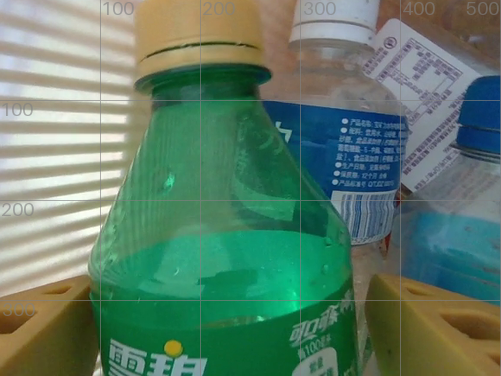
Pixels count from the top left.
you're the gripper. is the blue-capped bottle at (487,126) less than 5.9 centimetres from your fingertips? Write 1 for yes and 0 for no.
0
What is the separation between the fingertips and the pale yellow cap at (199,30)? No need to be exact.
7 centimetres
